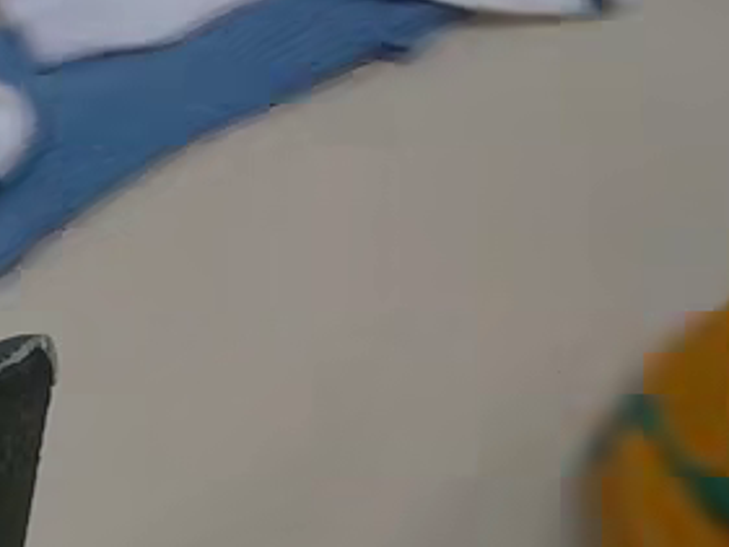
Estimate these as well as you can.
<question>What's the depth of the spot at pixel [421, 3] in this frame? Report lengths in inches.</question>
<answer>11.8 in.</answer>
<question>Please tell me the depth of the spot at pixel [372, 24] as seen from the camera. Report lengths in inches.</question>
<answer>11.5 in.</answer>
<question>Find the distance between the spot at pixel [421, 3] and the spot at pixel [335, 24]. Report lengths in inches.</question>
<answer>1.1 in.</answer>
<question>What's the depth to the spot at pixel [670, 524]? Report lengths in inches.</question>
<answer>6.7 in.</answer>
<question>What's nearer the camera in this picture, the spot at pixel [335, 24] or the spot at pixel [6, 429]?</question>
<answer>The spot at pixel [6, 429].</answer>
<question>What's the depth to the spot at pixel [325, 117]? Report lengths in inches.</question>
<answer>10.7 in.</answer>
